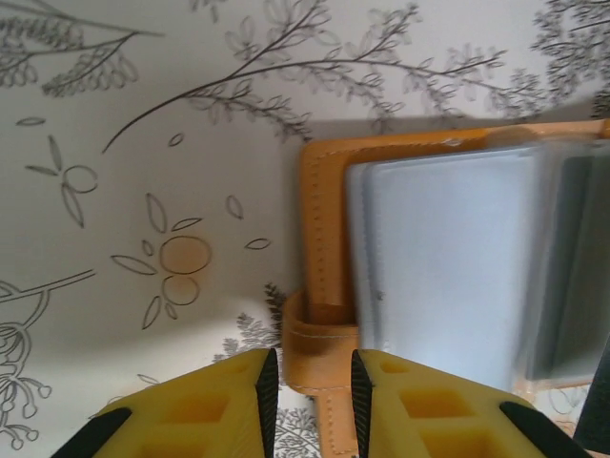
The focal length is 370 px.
Say the depth of pixel (424, 242). Round it.
Its depth is about 4 in.
distance from camera to pixel (579, 135)? Round it.
I'd say 5 in.
At what distance from the camera does pixel (503, 228) appear? Round it.
Around 5 in.
